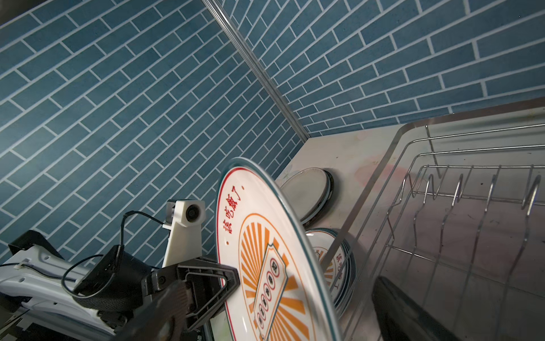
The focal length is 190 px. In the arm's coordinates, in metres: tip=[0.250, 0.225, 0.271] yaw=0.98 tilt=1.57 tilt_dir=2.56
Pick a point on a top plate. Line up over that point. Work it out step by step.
Top plate: at (279, 307)
Spot straight below the gripper: (293, 304)
Offset right in the image ≈ -0.017 m
Offset up in the image ≈ 0.010 m
Image right, in the arm's axes = (cos(yaw), sin(yaw)) = (cos(0.98), sin(0.98)) = (0.557, 0.830)
Image up, in the arm's axes = (-sin(yaw), cos(yaw)) = (-0.830, 0.557)
Move = offset right × image right + offset up × image up = -0.017 × (0.557, 0.830) + 0.010 × (-0.830, 0.557) = (-0.018, -0.009) m
Target = tip + move = (0.250, 0.225) + (-0.018, -0.009) = (0.232, 0.216) m
Length of the move = √((-0.018)² + (-0.009)²) = 0.02012 m
Lined up already (within 0.02 m)? 0.02012 ≥ 0.02, so no
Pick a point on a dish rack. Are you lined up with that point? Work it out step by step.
Dish rack: at (449, 235)
Spot straight below the gripper: (293, 304)
Offset right in the image ≈ 0.140 m
Offset up in the image ≈ 0.160 m
Image right, in the arm's axes = (cos(yaw), sin(yaw)) = (cos(0.98), sin(0.98)) = (0.557, 0.830)
Image up, in the arm's axes = (-sin(yaw), cos(yaw)) = (-0.830, 0.557)
Move = offset right × image right + offset up × image up = 0.140 × (0.557, 0.830) + 0.160 × (-0.830, 0.557) = (-0.055, 0.205) m
Target = tip + move = (0.250, 0.225) + (-0.055, 0.205) = (0.195, 0.430) m
Length of the move = √((-0.055)² + 0.205²) = 0.212 m
Lined up (within 0.02 m)? 0.212 ≥ 0.02, so no
